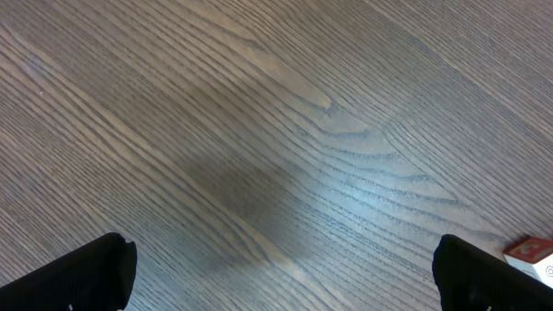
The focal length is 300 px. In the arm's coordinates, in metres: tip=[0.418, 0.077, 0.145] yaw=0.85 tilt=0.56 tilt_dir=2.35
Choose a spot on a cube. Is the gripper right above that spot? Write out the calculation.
Cube: pixel (538, 255)
Going straight down, the gripper lands at: (264, 204)
Offset right in the image ≈ 0.207 m
Offset up in the image ≈ -0.034 m
Image right, in the arm's axes = (cos(yaw), sin(yaw)) = (cos(0.85), sin(0.85)) = (0.660, 0.751)
Image up, in the arm's axes = (-sin(yaw), cos(yaw)) = (-0.751, 0.660)
Move = offset right × image right + offset up × image up = 0.207 × (0.660, 0.751) + (-0.034) × (-0.751, 0.660) = (0.162, 0.133) m
Goal = tip + move = (0.418, 0.077) + (0.162, 0.133) = (0.580, 0.210) m
Distance to move = √(0.162² + 0.133²) = 0.210 m
Lined up (within 0.02 m)? 0.210 ≥ 0.02, so no
